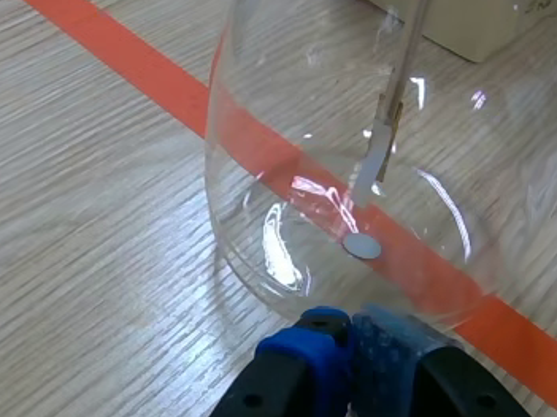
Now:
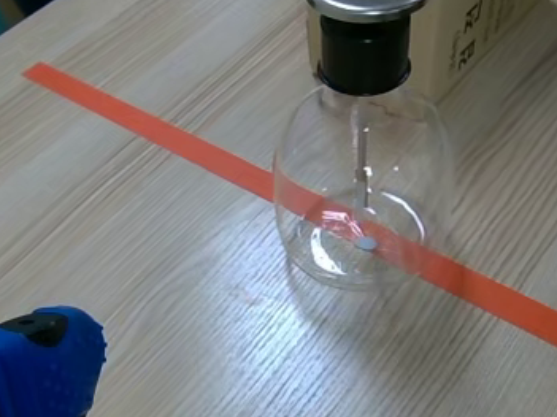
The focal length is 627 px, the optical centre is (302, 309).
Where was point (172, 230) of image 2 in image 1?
[21, 156]
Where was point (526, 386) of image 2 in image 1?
out of view
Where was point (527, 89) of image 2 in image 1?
out of view
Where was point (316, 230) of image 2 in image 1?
[277, 207]
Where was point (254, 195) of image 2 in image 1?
[182, 125]
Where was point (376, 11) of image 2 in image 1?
out of view
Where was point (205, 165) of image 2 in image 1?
[112, 61]
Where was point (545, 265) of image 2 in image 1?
out of view
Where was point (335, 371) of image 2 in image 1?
out of view
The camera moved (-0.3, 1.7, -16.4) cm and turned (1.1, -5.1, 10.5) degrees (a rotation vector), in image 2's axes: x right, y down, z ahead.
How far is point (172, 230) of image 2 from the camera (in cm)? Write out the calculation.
Same point in image 1: (21, 156)
Lens distortion: small
Corrected for the turn = (21, 156) rotated by (-1.1, 5.1, -10.5) degrees = (65, 220)
Shift in x = 65 - 172 = -107 px
Pixels from centre = 65 - 302 = -237 px
Depth = (focal length · move right - pixels from centre · move ahead) / shift = (627 · (-0.3) - (-237) · (-16.4)) / (-107) = (-188.1 - 3886.8) / (-107) = -4074.9 / (-107) = 38.1 cm
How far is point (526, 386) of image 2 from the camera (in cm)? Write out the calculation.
Same point in image 1: out of view, so can't triangulate
Estimated depth ≈ 30.6 cm
